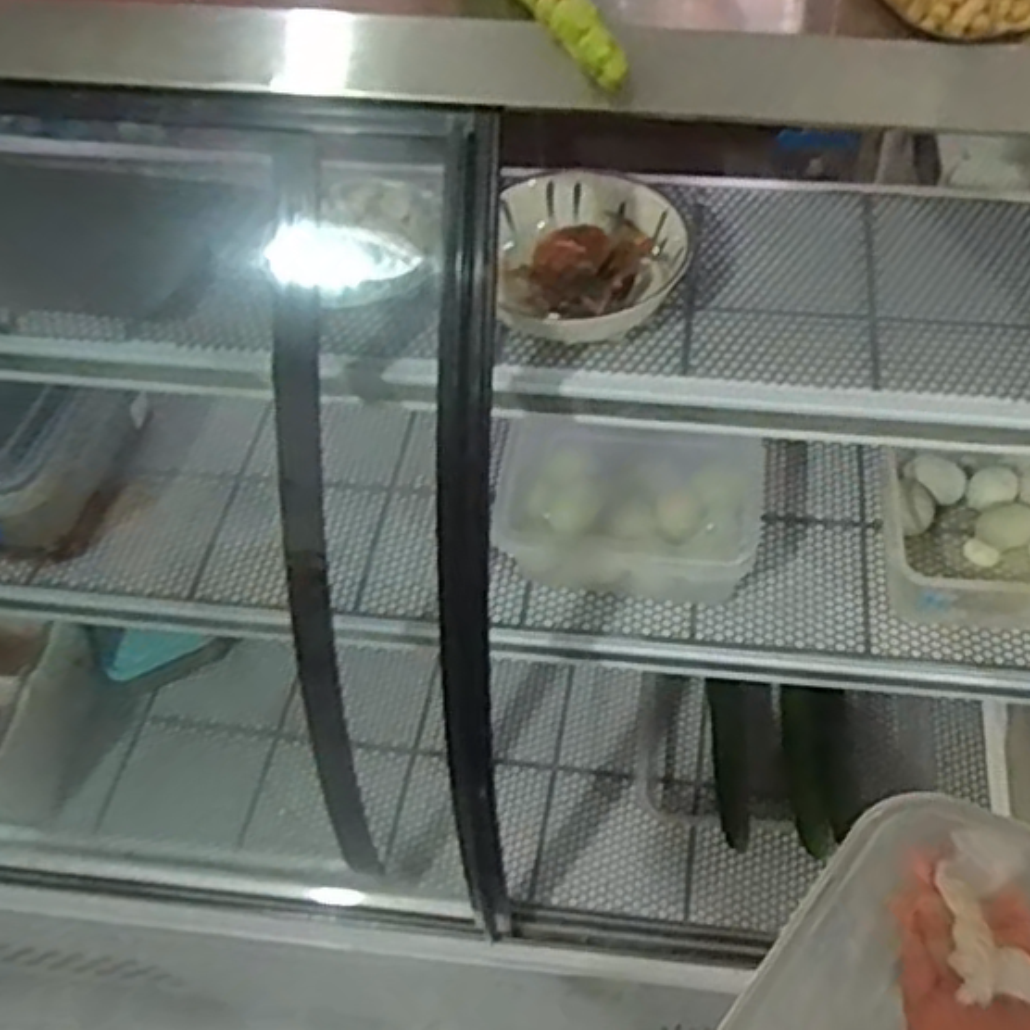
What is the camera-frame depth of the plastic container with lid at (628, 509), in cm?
101.0
